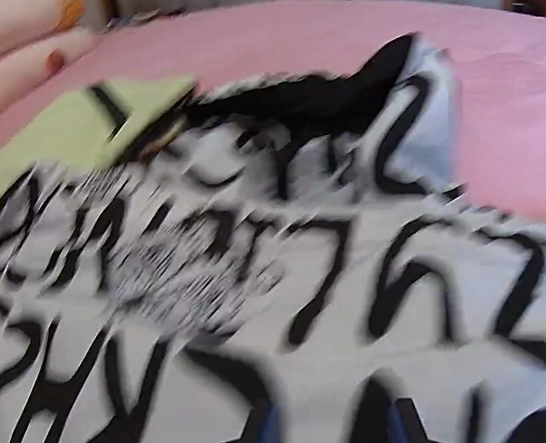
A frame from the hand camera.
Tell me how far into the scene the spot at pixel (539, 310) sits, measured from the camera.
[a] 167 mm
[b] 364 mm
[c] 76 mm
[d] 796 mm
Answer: [a] 167 mm
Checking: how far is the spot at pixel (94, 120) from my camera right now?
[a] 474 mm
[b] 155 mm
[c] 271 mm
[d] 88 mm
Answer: [a] 474 mm
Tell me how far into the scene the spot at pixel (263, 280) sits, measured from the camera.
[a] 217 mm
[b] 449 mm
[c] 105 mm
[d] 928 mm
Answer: [a] 217 mm
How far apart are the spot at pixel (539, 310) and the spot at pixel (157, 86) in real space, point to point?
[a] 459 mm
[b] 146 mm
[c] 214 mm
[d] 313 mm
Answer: [a] 459 mm
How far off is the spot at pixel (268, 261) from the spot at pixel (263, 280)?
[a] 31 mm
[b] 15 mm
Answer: [b] 15 mm
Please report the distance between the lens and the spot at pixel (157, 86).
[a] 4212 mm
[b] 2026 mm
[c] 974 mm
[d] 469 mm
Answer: [d] 469 mm
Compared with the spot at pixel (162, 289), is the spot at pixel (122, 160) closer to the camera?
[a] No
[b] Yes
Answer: [a] No
